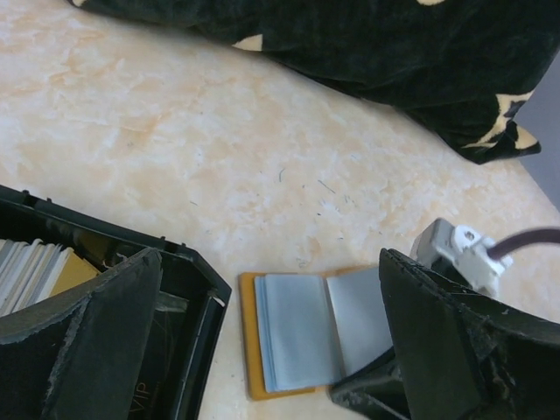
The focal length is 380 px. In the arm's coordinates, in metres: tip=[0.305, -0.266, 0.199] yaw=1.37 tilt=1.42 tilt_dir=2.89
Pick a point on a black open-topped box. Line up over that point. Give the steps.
Black open-topped box: pixel (163, 339)
Spot straight below the gripper: (200, 335)
Gap right in the picture ≈ -0.021 m
Gap up in the picture ≈ 0.005 m
Picture right, in the arm's axes = (cos(yaw), sin(yaw)) = (cos(1.37), sin(1.37)) = (0.199, 0.980)
Picture up, in the arm's axes = (-sin(yaw), cos(yaw)) = (-0.980, 0.199)
Move = gap right · picture right + gap up · picture up = -0.021 · (0.199, 0.980) + 0.005 · (-0.980, 0.199) = (-0.009, -0.020) m
Target = tip + move = (0.305, -0.266) + (-0.009, -0.020) = (0.296, -0.286) m
Distance to move = √((-0.009)² + (-0.020)²) = 0.022 m
Lined up already (within 0.02 m)? 0.022 ≥ 0.02, so no
